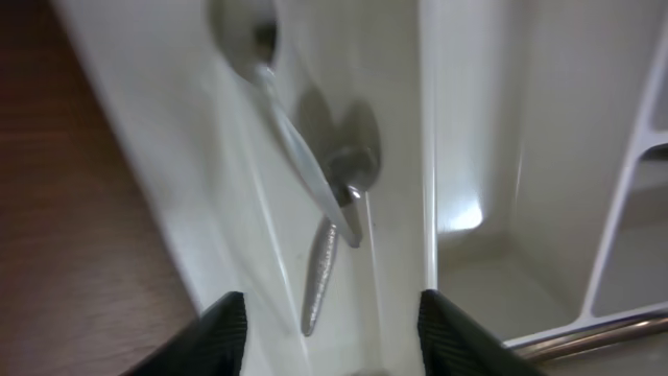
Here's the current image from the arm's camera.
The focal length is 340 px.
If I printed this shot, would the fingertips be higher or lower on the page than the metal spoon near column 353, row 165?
lower

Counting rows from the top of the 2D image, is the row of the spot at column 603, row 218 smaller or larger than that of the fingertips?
smaller

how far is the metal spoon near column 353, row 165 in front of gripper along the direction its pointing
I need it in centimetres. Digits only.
8

